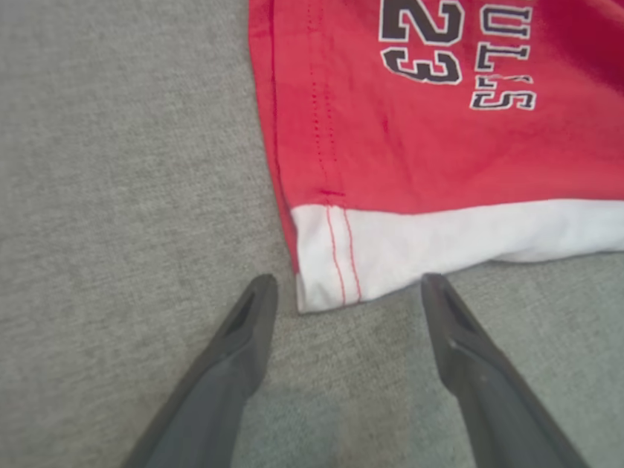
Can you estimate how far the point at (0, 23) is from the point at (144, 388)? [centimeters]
About 12.0 cm.
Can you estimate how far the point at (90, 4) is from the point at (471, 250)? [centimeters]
About 15.0 cm.
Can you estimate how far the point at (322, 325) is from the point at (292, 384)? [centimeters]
About 1.7 cm.
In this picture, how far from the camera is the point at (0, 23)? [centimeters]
I'd estimate 12.1 cm.
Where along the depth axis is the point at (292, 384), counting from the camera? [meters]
It's roughly 0.094 m from the lens.
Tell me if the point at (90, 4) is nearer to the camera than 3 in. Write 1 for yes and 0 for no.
0
